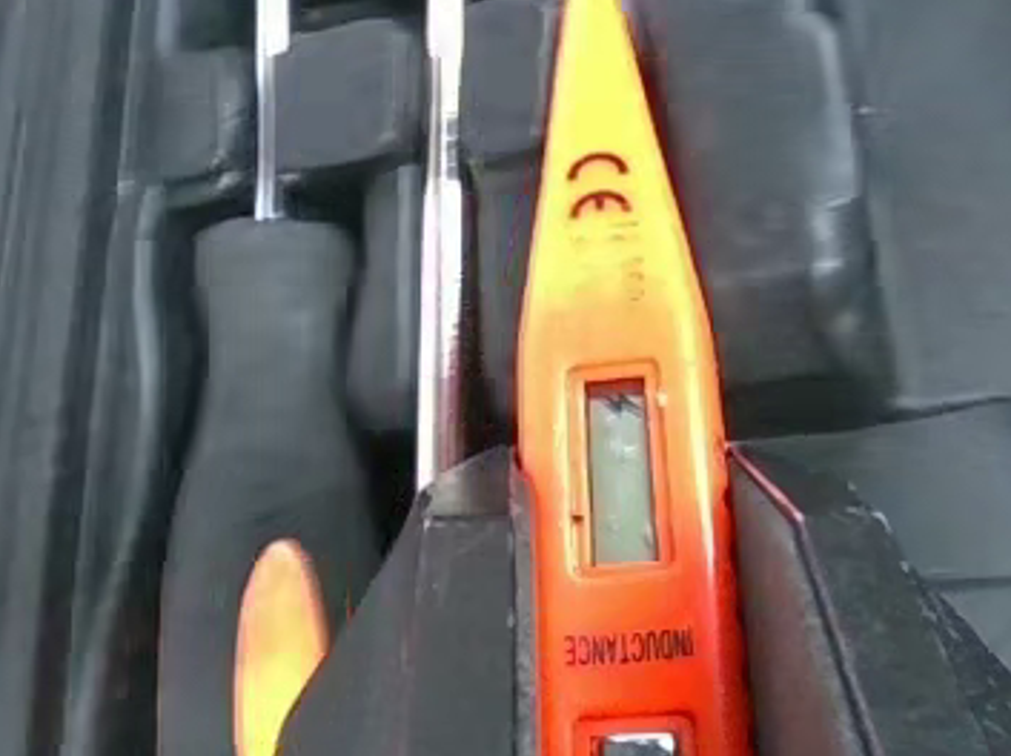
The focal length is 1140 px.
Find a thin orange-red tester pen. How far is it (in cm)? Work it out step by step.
Pixel: (602, 508)
Edge pixels: (529, 485), (726, 479)
Apparent size = sqrt((726 - 529)^2 + (485 - 479)^2) = 197 px
True size ≈ 1.6 cm
Depth = focal length * true size / apparent size = 1140 * 1.6 / 197 = 9.3 cm
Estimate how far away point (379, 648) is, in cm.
7.2
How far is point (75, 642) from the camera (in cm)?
11.3
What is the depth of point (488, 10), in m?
0.123
